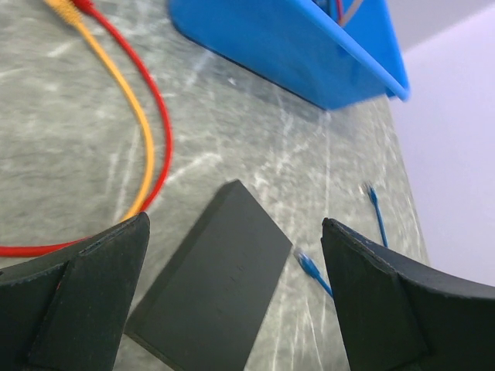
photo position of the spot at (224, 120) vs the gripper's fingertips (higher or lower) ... higher
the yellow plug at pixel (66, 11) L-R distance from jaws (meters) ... left: 0.133
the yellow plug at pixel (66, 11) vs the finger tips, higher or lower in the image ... higher
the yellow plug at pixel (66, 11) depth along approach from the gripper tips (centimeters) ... 16.4
